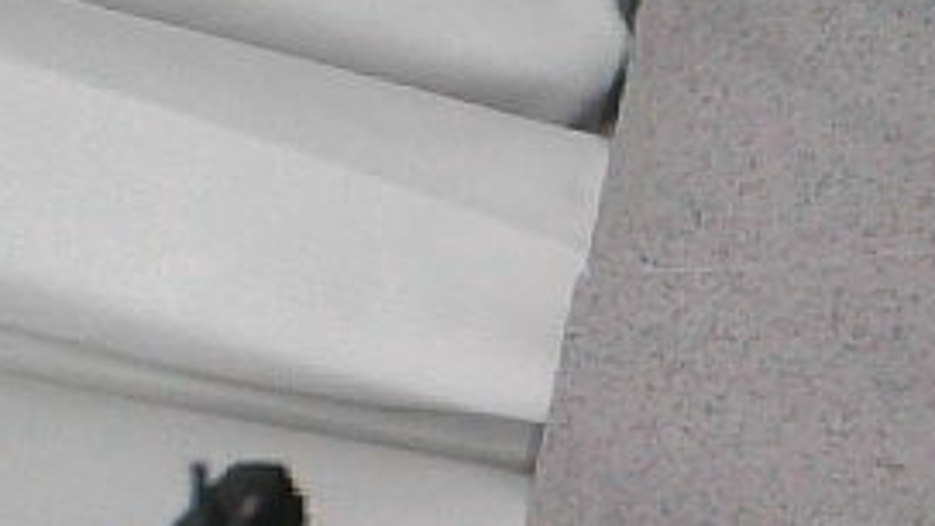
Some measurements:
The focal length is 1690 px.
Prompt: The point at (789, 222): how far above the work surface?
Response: Its height is 0 millimeters.

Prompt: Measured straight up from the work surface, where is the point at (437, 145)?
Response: It's 90 millimeters up.

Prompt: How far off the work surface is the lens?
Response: The camera is at 450 millimeters.

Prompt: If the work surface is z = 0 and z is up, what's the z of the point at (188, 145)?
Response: Its height is 192 millimeters.

